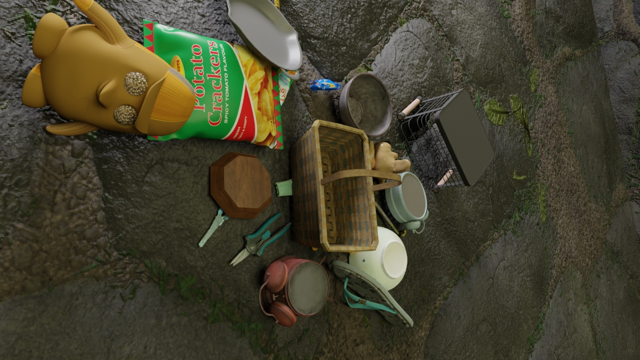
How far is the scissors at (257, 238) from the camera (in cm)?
85.7
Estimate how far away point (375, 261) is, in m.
0.990
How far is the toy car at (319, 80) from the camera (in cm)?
99.1
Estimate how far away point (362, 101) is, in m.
1.003
